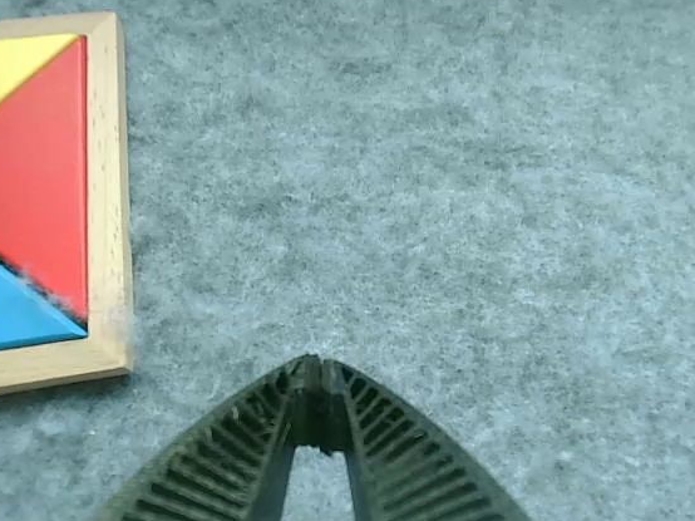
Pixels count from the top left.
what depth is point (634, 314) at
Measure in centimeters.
16.7 centimeters

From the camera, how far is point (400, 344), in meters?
0.161 meters

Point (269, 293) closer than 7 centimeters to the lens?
no

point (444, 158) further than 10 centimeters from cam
yes

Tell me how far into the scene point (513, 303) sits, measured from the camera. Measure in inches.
6.6 inches

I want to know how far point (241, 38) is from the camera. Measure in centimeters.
20.0 centimeters

